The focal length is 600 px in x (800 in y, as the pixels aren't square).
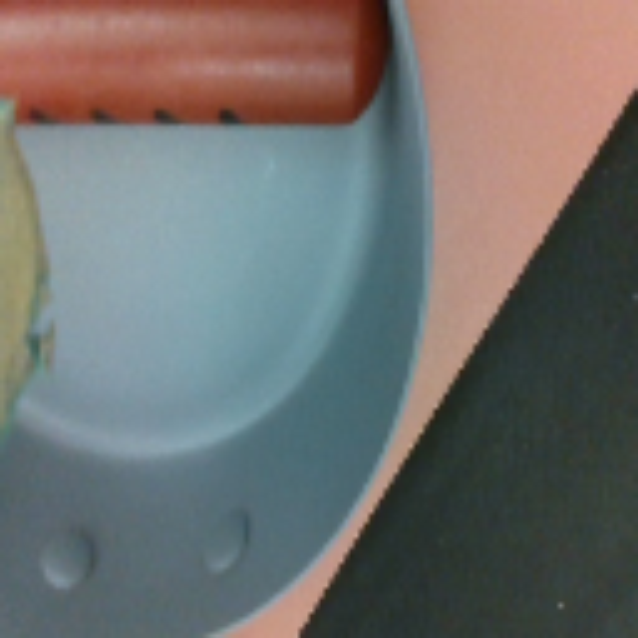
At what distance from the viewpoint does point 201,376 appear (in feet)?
0.536

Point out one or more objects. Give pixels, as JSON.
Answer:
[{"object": "brown sausage", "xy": [186, 57]}, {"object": "grey pan", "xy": [251, 276]}]

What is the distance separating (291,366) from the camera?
0.157 meters

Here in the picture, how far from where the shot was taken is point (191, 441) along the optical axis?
0.162 m

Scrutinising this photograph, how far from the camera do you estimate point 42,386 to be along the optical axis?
16.0 cm
